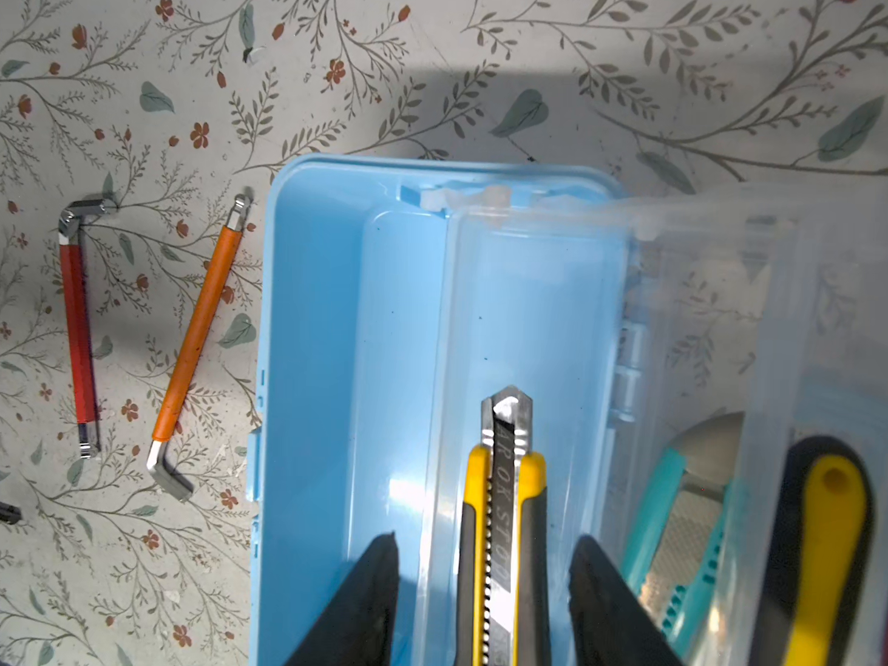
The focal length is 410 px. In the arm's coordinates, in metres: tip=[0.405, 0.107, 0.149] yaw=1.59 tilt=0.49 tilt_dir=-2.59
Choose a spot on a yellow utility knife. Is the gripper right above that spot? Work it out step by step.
Yellow utility knife: pixel (503, 612)
Where the gripper would land: (518, 471)
Offset right in the image ≈ -0.006 m
Offset up in the image ≈ -0.049 m
Image right, in the arm's axes = (cos(yaw), sin(yaw)) = (cos(1.59), sin(1.59)) = (-0.019, 1.000)
Image up, in the arm's axes = (-sin(yaw), cos(yaw)) = (-1.000, -0.019)
Move = offset right · image right + offset up · image up = -0.006 · (-0.019, 1.000) + (-0.049) · (-1.000, -0.019) = (0.049, -0.005) m
New position = tip + move = (0.405, 0.107) + (0.049, -0.005) = (0.454, 0.102) m
Distance to move = √(0.049² + (-0.005)²) = 0.049 m
Lined up (within 0.02 m)? 0.049 ≥ 0.02, so no
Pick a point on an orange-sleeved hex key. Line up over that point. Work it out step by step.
Orange-sleeved hex key: pixel (167, 478)
Where the gripper would land: (518, 471)
Offset right in the image ≈ -0.279 m
Offset up in the image ≈ -0.064 m
Image right, in the arm's axes = (cos(yaw), sin(yaw)) = (cos(1.59), sin(1.59)) = (-0.019, 1.000)
Image up, in the arm's axes = (-sin(yaw), cos(yaw)) = (-1.000, -0.019)
Move = offset right · image right + offset up · image up = -0.279 · (-0.019, 1.000) + (-0.064) · (-1.000, -0.019) = (0.069, -0.278) m
New position = tip + move = (0.405, 0.107) + (0.069, -0.278) = (0.474, -0.171) m
Distance to move = √(0.069² + (-0.278)²) = 0.286 m
Lined up before moving (within 0.02 m)? 0.286 ≥ 0.02, so no
